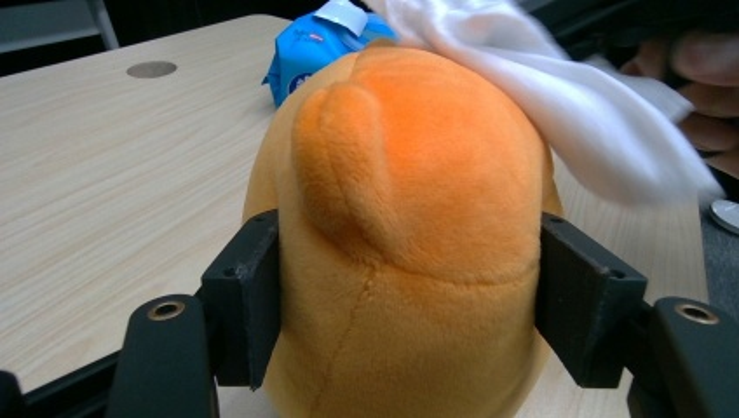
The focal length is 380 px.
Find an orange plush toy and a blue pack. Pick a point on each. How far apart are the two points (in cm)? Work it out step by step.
Orange plush toy: at (401, 173), depth ≈ 7.0 cm
Blue pack: at (335, 30), depth ≈ 32.2 cm
Difference across the image ≈ 15.0 cm
Depth difference = 32.2 - 7.0 = 25.2 cm
Distance = √(difference across the image² + depth difference²) = √(15.0² + 25.2²) = 29.3 cm
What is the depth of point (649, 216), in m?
0.270
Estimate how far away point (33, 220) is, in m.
0.228
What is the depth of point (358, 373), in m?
0.076
